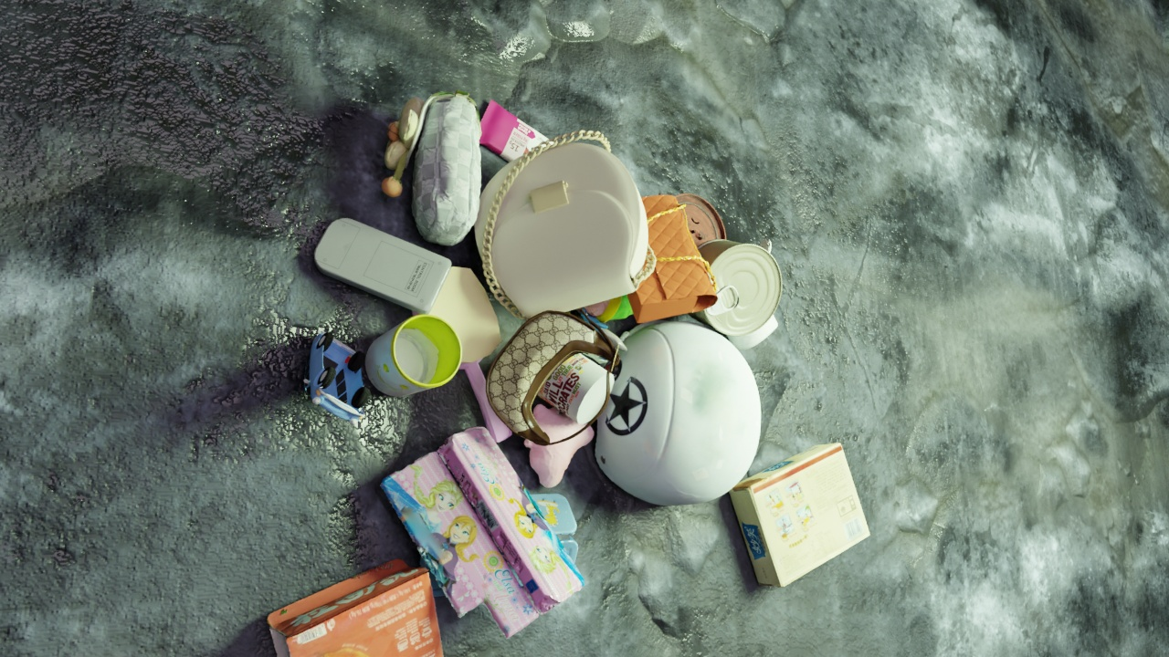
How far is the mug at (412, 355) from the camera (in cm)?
96.8
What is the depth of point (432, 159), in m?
0.968
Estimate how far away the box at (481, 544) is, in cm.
95.8
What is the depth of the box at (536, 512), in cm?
101.5
